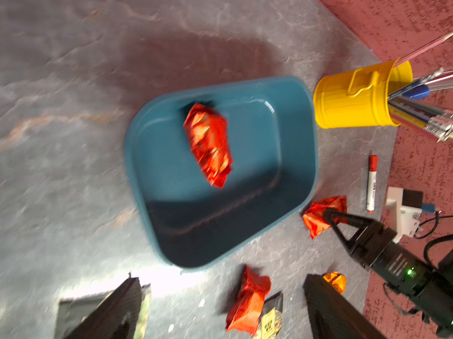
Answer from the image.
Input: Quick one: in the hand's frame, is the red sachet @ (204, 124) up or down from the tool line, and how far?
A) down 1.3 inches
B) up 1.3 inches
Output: B
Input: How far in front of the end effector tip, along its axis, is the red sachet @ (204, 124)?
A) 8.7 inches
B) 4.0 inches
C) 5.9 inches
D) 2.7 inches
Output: C
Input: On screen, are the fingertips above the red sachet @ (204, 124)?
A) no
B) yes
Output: A
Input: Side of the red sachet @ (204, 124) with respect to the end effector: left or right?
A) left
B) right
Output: A
